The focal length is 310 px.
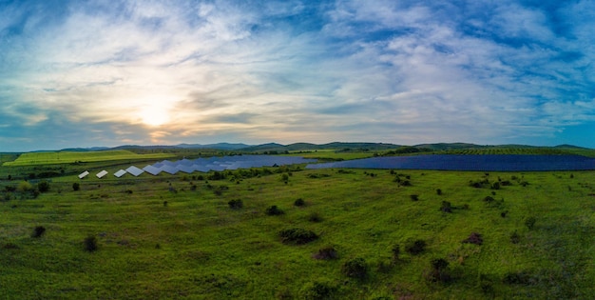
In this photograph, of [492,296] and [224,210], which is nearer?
[492,296]

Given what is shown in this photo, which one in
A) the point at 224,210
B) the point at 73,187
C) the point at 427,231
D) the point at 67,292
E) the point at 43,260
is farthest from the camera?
the point at 73,187

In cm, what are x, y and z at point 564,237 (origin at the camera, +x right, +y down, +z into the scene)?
(3423, 1123, 3947)

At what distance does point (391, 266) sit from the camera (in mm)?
33625

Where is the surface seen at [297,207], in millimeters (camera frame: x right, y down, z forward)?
(-87, 10388, 56000)

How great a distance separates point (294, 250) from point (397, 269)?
40.2ft

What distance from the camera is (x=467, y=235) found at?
1626 inches

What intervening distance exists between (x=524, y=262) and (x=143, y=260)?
41918 mm

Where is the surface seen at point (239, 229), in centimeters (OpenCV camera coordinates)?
(-854, 1152, 4491)

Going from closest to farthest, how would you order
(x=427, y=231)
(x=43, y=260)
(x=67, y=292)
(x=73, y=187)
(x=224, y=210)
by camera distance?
(x=67, y=292) < (x=43, y=260) < (x=427, y=231) < (x=224, y=210) < (x=73, y=187)

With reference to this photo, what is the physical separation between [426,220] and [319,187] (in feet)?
99.1

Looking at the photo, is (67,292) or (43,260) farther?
(43,260)

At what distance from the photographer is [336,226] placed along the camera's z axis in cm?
4650

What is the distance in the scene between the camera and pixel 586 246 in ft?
121

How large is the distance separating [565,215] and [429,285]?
32.7 metres

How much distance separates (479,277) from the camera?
30.8 meters

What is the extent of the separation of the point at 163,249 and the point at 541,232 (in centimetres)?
4908

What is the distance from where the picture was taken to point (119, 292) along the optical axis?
28.2 metres

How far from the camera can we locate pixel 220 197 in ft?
208

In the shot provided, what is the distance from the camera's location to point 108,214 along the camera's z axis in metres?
49.8

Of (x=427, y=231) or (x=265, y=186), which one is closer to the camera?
(x=427, y=231)

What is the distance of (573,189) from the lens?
2520 inches

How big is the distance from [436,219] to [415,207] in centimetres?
647
